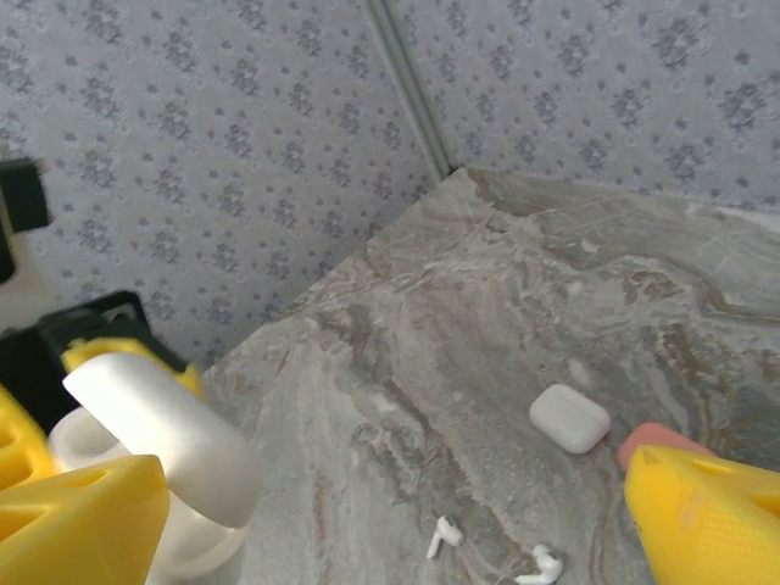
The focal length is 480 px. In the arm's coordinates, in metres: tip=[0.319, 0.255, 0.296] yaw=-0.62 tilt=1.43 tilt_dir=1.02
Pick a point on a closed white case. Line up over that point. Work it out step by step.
Closed white case: pixel (569, 418)
Spot straight below the gripper: below the picture
Gap right in the picture ~ 0.043 m
Gap up in the picture ~ 0.193 m
Picture right, in the arm's axes = (cos(yaw), sin(yaw)) = (cos(-0.62), sin(-0.62)) = (0.814, -0.581)
Picture up, in the arm's axes = (-sin(yaw), cos(yaw)) = (0.581, 0.814)
Move = gap right * picture right + gap up * picture up = 0.043 * (0.814, -0.581) + 0.193 * (0.581, 0.814) = (0.147, 0.132) m
Target = tip + move = (0.319, 0.255) + (0.147, 0.132) = (0.466, 0.387) m
Distance to move = sqrt(0.147**2 + 0.132**2) = 0.198 m
Lined up already (within 0.02 m)? 0.198 >= 0.02, so no
